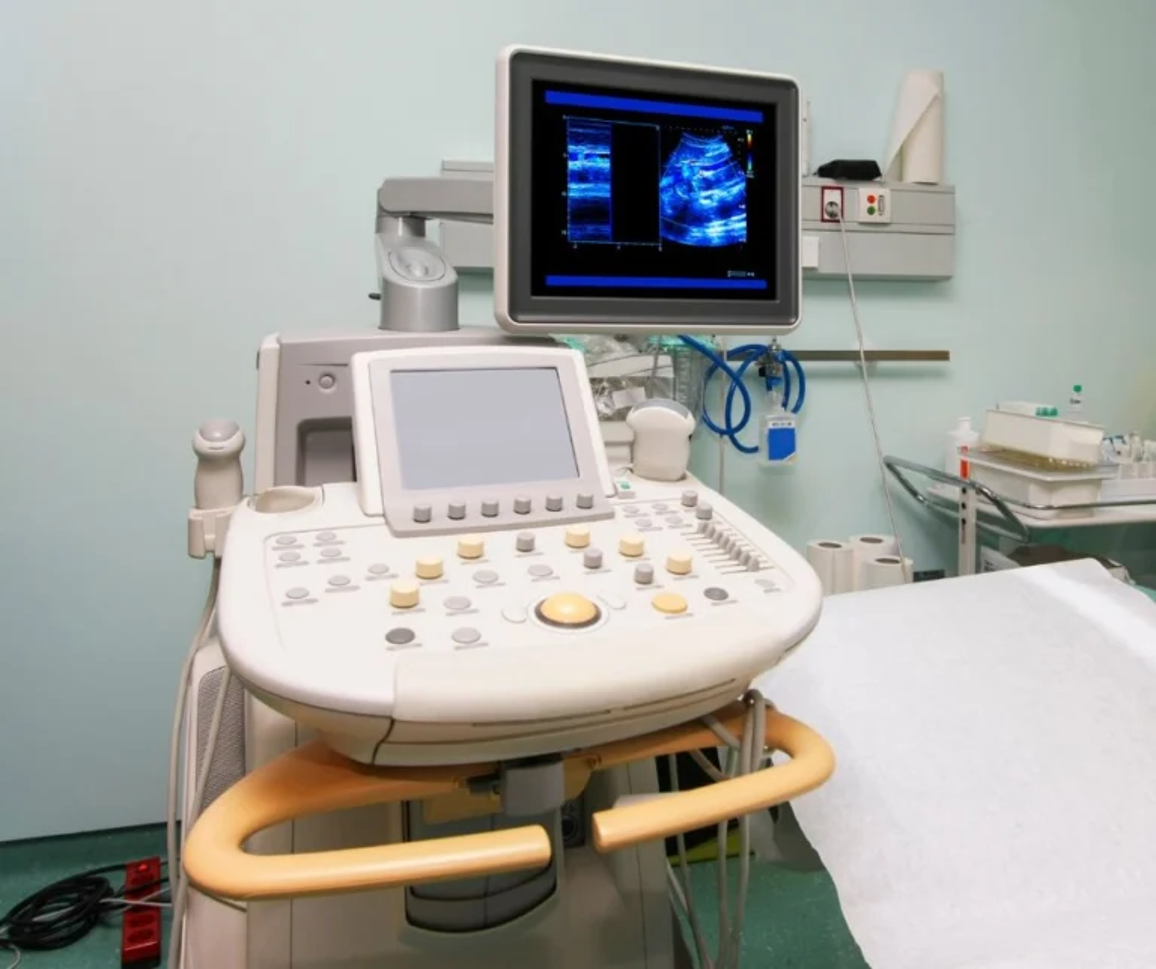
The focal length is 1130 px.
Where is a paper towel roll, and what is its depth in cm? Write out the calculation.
Pixel: (917, 131)
Edges: (911, 181), (924, 71)
Apparent size = √((924 − 911)² + (181 − 71)²) = 111 px
True size ≈ 23.7 cm
Depth = focal length × true size / apparent size = 1130 × 23.7 / 111 = 241.3 cm
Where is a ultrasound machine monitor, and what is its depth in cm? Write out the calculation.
Pixel: (644, 196)
Edges: (497, 163), (798, 232)
Apparent size = √((798 − 497)² + (232 − 163)²) = 309 px
True size ≈ 41.1 cm
Depth = focal length × true size / apparent size = 1130 × 41.1 / 309 = 150.3 cm
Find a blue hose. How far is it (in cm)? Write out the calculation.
Pixel: (732, 390)
Edges: (732, 351), (739, 450)
Apparent size = √((739 − 732)² + (450 − 351)²) = 99 px
True size ≈ 21.1 cm
Depth = focal length × true size / apparent size = 1130 × 21.1 / 99 = 240.8 cm
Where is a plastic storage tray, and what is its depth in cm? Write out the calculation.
Pixel: (1037, 485)
Edges: (971, 473), (1099, 498)
Apparent size = √((1099 − 971)² + (498 − 473)²) = 130 px
True size ≈ 26.1 cm
Depth = focal length × true size / apparent size = 1130 × 26.1 / 130 = 226.9 cm
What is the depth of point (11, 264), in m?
2.114
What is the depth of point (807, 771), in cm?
123.6
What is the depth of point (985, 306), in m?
2.594
